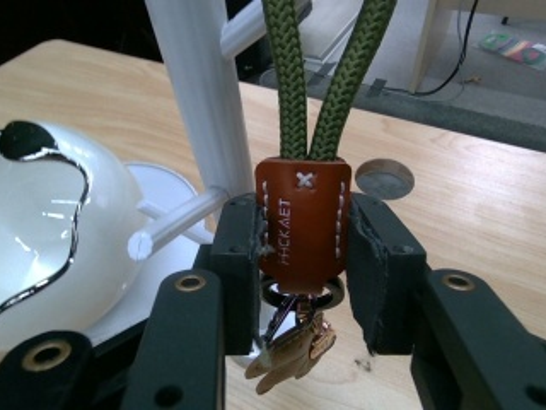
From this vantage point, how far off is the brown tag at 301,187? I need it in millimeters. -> 86 millimeters
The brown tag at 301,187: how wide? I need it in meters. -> 0.019 meters
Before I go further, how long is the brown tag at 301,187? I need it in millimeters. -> 31 millimeters
